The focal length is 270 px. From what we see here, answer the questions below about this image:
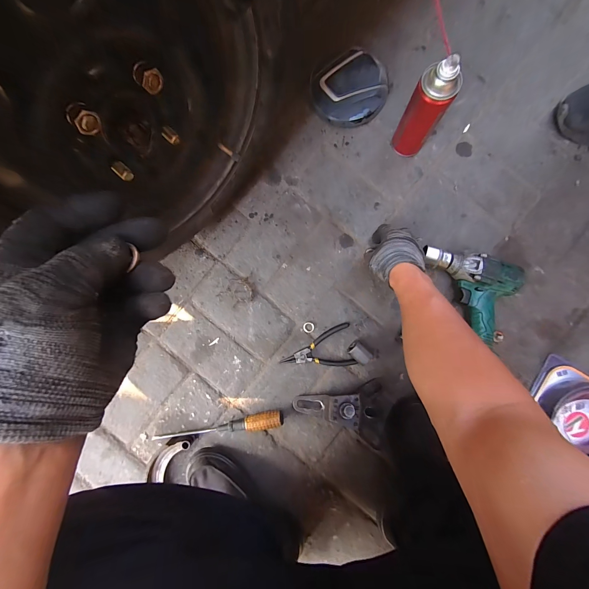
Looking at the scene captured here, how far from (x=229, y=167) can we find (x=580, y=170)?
0.67 m

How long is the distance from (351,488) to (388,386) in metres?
0.21

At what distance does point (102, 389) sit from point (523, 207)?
71.5 centimetres

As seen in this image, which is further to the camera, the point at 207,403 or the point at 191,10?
the point at 207,403

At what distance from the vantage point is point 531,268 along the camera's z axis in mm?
525

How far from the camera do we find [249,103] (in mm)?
364

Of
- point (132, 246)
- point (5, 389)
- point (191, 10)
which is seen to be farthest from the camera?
point (191, 10)

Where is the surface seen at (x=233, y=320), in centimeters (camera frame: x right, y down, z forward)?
(-12.0, 5.0, 52.9)

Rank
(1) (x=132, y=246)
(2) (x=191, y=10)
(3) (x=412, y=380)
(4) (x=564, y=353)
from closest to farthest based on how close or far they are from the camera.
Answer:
(1) (x=132, y=246)
(2) (x=191, y=10)
(3) (x=412, y=380)
(4) (x=564, y=353)

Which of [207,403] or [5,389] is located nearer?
[5,389]

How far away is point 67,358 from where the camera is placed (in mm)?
129

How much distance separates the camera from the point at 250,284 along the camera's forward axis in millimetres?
527

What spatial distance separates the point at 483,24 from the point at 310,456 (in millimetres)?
913

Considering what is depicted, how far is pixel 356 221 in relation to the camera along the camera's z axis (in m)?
0.53

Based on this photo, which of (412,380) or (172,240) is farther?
(172,240)

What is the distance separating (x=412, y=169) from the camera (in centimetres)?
53.4

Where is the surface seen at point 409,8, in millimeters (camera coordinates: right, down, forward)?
(230, -573, 541)

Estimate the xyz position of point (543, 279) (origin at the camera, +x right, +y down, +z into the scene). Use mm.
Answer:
(481, -29, 521)

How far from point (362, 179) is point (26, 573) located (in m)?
0.61

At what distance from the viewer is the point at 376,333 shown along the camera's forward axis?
1.717 ft

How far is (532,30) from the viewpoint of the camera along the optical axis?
534 millimetres

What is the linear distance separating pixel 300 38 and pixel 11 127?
526 mm

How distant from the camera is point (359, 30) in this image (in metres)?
0.54
